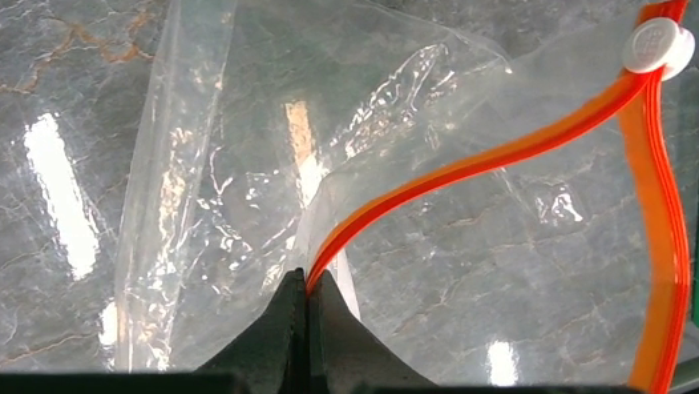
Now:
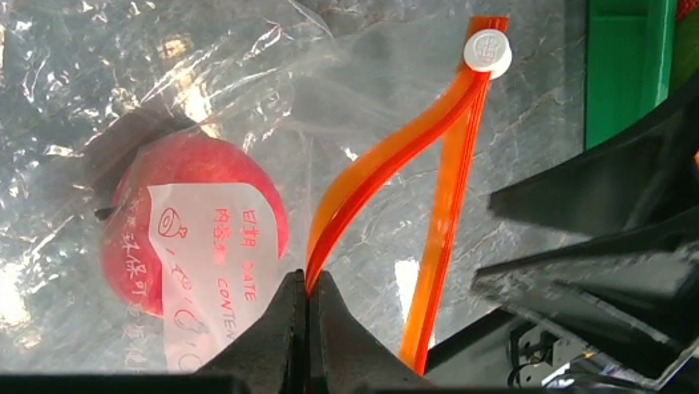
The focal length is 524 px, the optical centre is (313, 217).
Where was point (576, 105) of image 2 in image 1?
[689, 195]
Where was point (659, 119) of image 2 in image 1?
out of view
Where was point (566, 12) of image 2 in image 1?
[681, 100]
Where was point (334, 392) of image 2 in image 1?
on the gripper
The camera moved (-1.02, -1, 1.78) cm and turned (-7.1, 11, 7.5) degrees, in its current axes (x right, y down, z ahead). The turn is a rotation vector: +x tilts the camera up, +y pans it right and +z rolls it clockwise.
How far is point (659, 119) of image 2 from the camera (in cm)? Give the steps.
Match in image 1: out of view, so can't triangulate
Estimated depth ≈ 22.4 cm
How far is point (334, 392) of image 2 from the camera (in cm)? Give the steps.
Match in image 1: it moves with the camera, so can't triangulate
Estimated depth ≈ 7.2 cm
